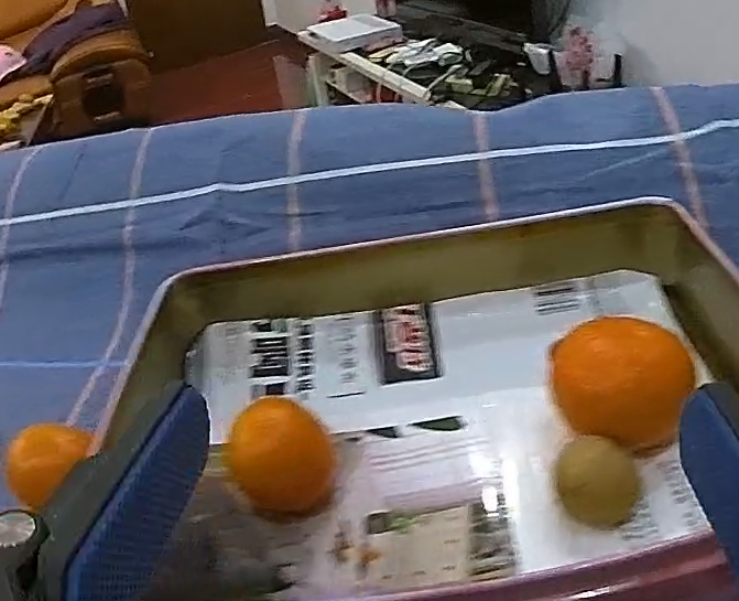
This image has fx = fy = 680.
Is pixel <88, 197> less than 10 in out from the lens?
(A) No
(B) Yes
(A)
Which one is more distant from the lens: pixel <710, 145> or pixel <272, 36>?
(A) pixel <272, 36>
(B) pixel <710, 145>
(A)
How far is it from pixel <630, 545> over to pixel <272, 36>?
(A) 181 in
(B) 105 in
(A)
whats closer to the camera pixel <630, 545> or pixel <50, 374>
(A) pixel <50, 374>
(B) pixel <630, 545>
(B)
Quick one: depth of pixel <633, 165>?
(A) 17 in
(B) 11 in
(B)
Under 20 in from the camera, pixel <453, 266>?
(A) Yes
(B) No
(A)
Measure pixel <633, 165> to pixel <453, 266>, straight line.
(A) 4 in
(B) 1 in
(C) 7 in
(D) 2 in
(A)
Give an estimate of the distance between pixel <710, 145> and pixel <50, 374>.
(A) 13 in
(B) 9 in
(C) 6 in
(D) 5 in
(A)
